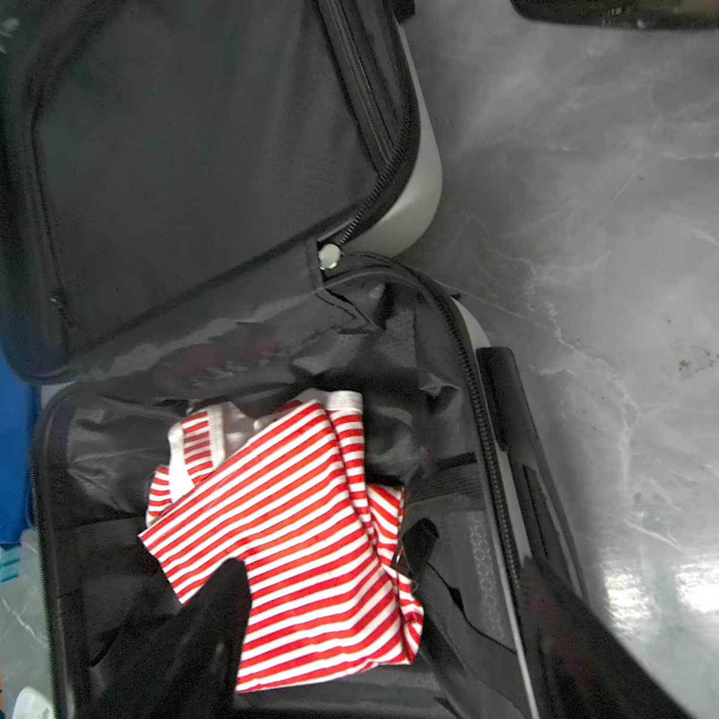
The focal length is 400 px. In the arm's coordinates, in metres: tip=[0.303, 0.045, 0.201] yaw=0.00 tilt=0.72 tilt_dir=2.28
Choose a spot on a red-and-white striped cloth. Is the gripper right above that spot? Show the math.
Red-and-white striped cloth: pixel (280, 505)
Where the gripper would land: (473, 490)
Error right in the picture ≈ -0.156 m
Error up in the picture ≈ -0.042 m
Picture right, in the arm's axes = (cos(yaw), sin(yaw)) = (cos(0.00), sin(0.00)) = (1.000, 0.000)
Picture up, in the arm's axes = (-sin(yaw), cos(yaw)) = (0.000, 1.000)
Move = error right × picture right + error up × picture up = -0.156 × (1.000, 0.000) + (-0.042) × (0.000, 1.000) = (-0.156, -0.042) m
Target = tip + move = (0.303, 0.045) + (-0.156, -0.042) = (0.147, 0.003) m
Length of the move = √((-0.156)² + (-0.042)²) = 0.162 m
Lined up (within 0.02 m)? 0.162 ≥ 0.02, so no
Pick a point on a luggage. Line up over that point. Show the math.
Luggage: pixel (204, 143)
Where the gripper would land: (473, 490)
Error right in the picture ≈ -0.187 m
Error up in the picture ≈ 0.195 m
Picture right, in the arm's axes = (cos(yaw), sin(yaw)) = (cos(0.00), sin(0.00)) = (1.000, 0.000)
Picture up, in the arm's axes = (-sin(yaw), cos(yaw)) = (0.000, 1.000)
Move = error right × picture right + error up × picture up = -0.187 × (1.000, 0.000) + 0.195 × (0.000, 1.000) = (-0.187, 0.195) m
Target = tip + move = (0.303, 0.045) + (-0.187, 0.195) = (0.116, 0.240) m
Length of the move = √((-0.187)² + 0.195²) = 0.270 m
Lined up before moving (within 0.02 m)? 0.270 ≥ 0.02, so no
